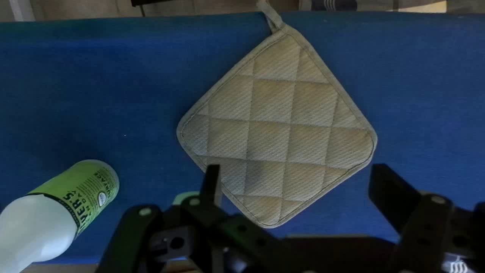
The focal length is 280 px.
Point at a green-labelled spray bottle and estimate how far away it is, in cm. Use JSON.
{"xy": [62, 208], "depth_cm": 27.4}
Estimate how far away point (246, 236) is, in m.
0.087
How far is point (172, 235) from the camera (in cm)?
11.3
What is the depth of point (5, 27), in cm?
33.3
